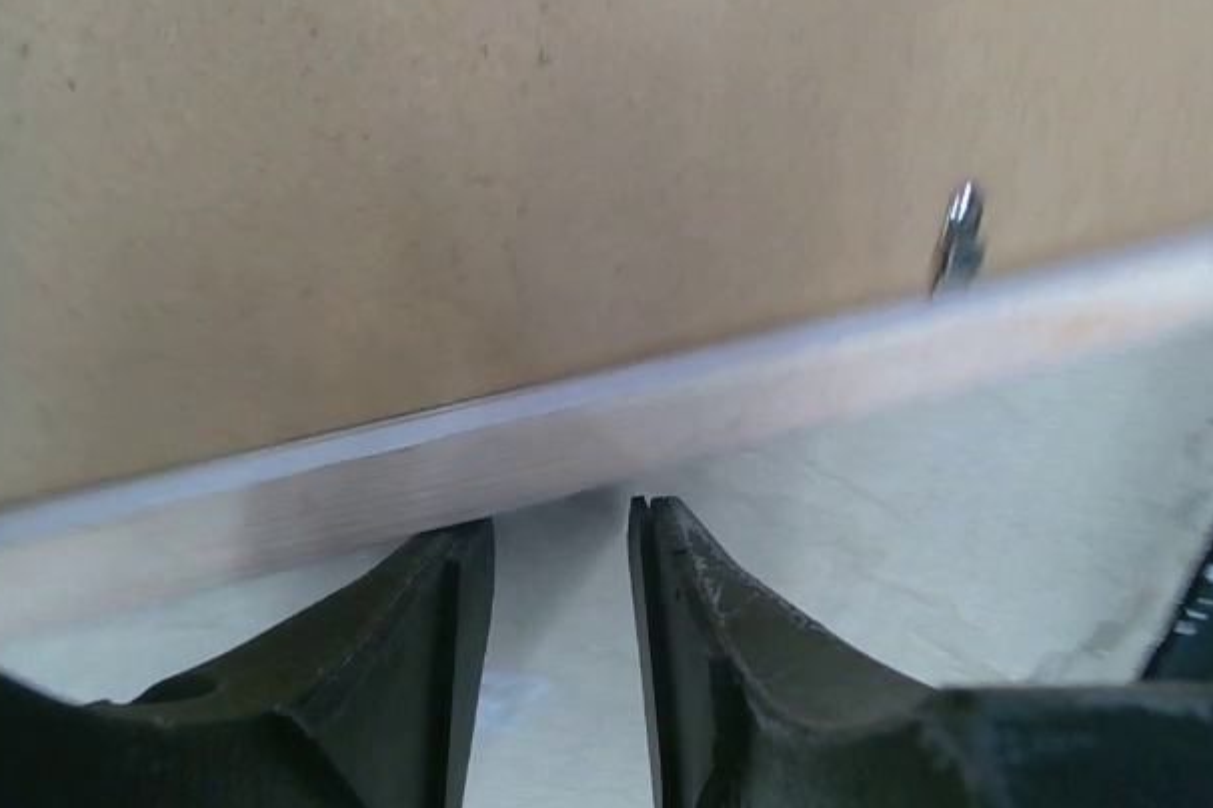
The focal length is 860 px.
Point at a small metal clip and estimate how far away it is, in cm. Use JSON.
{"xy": [959, 243], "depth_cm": 16.2}
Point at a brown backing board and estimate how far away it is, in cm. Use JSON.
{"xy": [251, 165], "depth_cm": 12.0}
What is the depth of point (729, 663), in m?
0.08
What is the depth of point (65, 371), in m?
0.12
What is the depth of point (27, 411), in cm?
11.9
